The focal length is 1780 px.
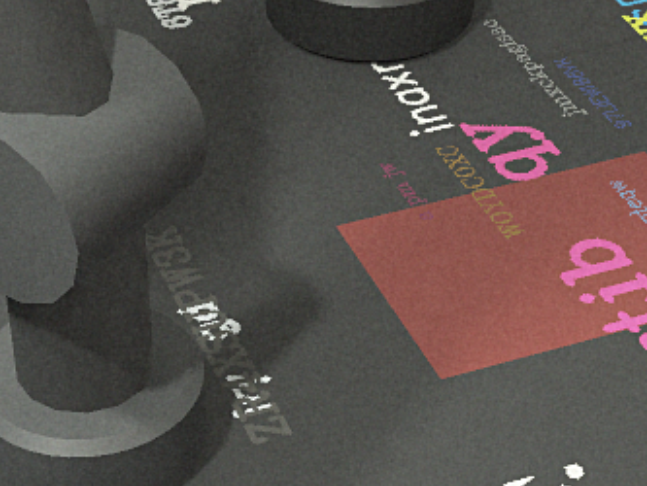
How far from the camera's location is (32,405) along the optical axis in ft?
1.889

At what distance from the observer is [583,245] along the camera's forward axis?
70.4 centimetres

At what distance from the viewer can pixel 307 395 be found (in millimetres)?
633

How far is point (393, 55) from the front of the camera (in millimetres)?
801

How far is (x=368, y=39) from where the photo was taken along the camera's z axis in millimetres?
796

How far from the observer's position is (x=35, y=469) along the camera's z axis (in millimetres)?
569

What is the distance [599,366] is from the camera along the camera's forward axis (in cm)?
64.8
